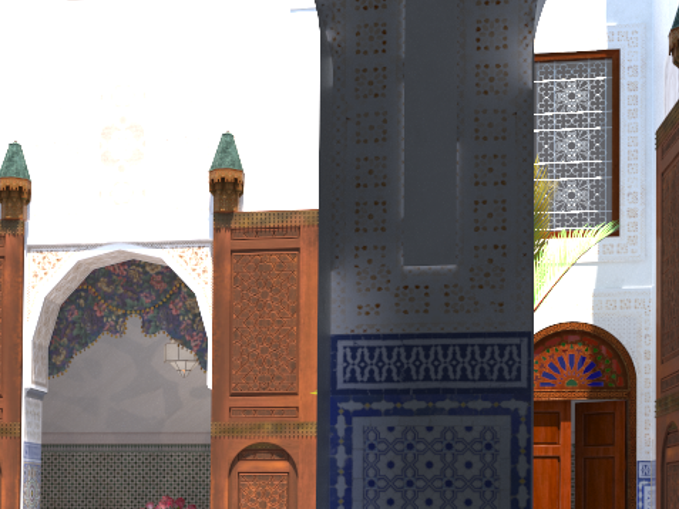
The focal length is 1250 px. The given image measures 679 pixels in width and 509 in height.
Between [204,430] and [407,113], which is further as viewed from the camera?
[204,430]

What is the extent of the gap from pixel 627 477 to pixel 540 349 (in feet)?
2.63

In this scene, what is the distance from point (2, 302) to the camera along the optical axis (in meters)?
6.89

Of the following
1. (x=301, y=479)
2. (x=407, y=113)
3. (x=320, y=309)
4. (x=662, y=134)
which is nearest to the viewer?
(x=320, y=309)

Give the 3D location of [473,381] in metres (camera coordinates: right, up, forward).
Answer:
(0.21, -0.20, 1.95)

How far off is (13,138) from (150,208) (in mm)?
903

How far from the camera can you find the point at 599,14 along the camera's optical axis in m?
6.86

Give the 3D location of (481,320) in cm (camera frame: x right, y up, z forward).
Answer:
(22, -10, 196)

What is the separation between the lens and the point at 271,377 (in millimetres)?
6622

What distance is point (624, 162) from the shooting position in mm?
6680

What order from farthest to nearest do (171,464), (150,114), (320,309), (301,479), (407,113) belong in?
(171,464)
(150,114)
(301,479)
(407,113)
(320,309)

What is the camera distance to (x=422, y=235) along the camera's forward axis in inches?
78.6

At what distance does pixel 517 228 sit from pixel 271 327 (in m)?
4.75

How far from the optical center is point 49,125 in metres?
7.14

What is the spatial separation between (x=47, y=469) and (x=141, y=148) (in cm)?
318

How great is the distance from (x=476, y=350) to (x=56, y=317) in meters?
5.53

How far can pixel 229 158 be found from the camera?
6.85 m

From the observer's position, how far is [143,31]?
7170 millimetres

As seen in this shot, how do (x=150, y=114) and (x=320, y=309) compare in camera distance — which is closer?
(x=320, y=309)

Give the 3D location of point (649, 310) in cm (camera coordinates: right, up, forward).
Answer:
(158, -30, 651)

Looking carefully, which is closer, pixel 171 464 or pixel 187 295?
pixel 187 295

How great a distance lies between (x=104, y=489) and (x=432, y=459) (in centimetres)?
747

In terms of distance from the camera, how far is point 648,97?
265 inches
